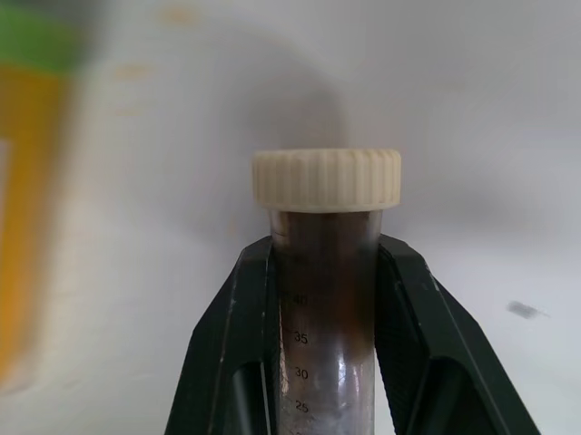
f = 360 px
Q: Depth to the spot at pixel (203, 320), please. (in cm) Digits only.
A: 6.6
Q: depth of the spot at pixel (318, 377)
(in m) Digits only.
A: 0.083
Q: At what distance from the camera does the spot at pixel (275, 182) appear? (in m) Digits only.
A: 0.075
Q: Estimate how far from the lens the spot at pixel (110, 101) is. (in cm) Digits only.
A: 10.1
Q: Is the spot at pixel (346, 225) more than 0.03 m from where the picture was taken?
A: yep
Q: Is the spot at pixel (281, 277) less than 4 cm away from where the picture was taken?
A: nope
